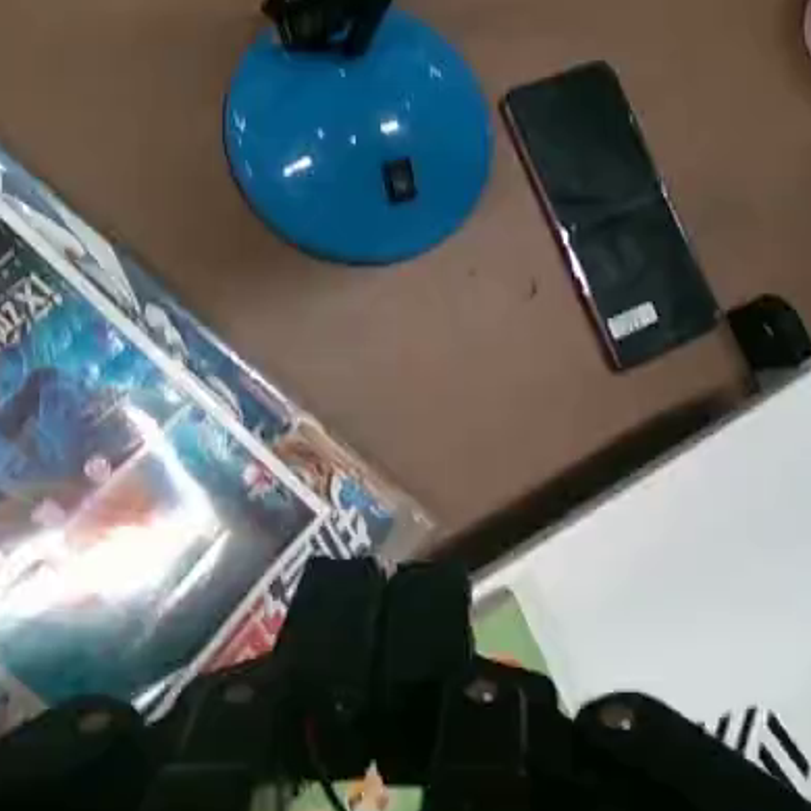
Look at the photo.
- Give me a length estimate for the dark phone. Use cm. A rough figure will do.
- 17 cm
